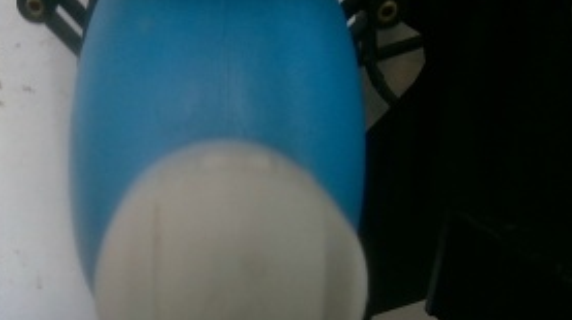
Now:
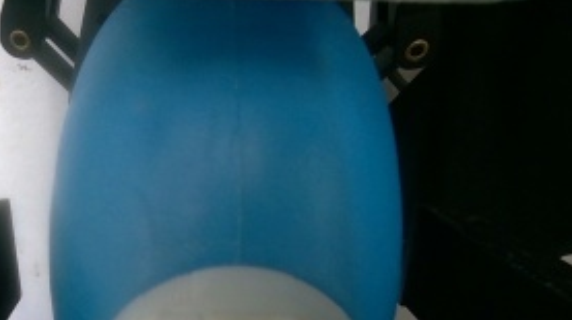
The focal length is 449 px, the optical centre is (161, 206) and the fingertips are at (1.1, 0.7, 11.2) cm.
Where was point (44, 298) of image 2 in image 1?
[45, 309]
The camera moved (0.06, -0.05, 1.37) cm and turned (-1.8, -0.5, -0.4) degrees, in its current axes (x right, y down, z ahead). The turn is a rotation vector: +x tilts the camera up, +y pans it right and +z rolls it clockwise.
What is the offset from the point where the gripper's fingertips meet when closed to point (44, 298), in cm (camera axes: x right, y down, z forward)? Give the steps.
Same point in image 1: (45, 309)
Lens distortion: small
Without the rotation = (45, 309) rotated by (1.8, 0.5, 0.4) degrees = (49, 293)
Parallax in x = 49 - 44 = 5 px, too small to triangulate
Depth ≈ 33.5 cm
Right of the camera = (x - centre x) × depth / focal length = (44 - 161) × 33.5 / 449 = -8.7 cm
Down from the camera = (y - centre y) × depth / focal length = (298 - 206) × 33.5 / 449 = 6.9 cm
From the fingertips = (right, down, depth) - fingertips = (-8.7, 6.9, 33.5) - (1.1, 0.7, 11.2) = (-9.8, 6.2, 22.3) cm
Between the fingers? no
